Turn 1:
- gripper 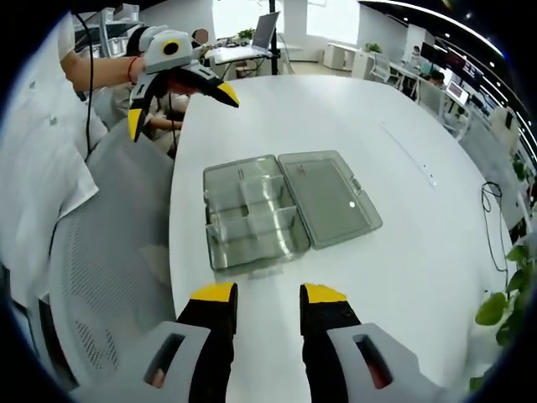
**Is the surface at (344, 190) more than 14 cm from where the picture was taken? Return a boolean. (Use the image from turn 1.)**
True

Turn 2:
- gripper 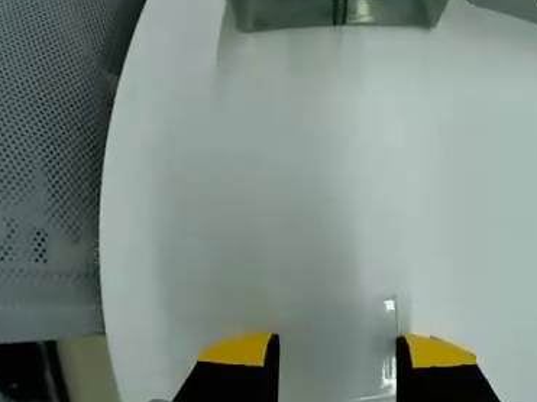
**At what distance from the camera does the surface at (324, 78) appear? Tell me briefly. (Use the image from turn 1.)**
66.5 cm from the camera.

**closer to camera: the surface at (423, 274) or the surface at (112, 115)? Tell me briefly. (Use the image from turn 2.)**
It looks like the surface at (423, 274) is nearer.

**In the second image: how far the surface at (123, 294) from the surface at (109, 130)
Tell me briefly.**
9.0 cm

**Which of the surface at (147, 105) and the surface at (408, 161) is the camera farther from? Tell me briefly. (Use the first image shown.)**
That's the surface at (408, 161).

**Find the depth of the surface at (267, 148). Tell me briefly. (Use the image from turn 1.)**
About 35.1 cm from the camera.

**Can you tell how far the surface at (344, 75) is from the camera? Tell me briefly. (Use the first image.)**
Roughly 311.0 cm from the viewpoint.

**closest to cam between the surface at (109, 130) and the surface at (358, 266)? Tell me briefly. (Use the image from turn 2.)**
The surface at (358, 266) is closer to the camera.

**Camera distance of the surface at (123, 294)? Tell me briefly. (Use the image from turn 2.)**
Close to 14.1 cm.

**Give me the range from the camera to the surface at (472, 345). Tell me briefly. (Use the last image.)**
Estimated at 10.3 cm.

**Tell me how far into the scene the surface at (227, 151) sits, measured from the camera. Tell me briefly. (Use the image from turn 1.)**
I'd say 35.1 cm.

